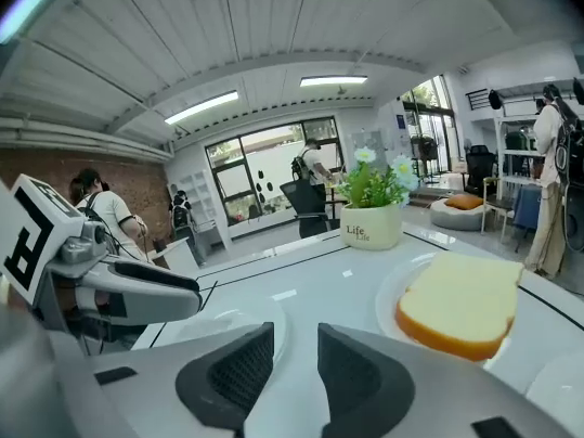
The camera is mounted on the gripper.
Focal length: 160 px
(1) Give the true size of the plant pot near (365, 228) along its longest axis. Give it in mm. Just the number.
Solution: 116
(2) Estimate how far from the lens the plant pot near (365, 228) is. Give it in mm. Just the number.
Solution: 277
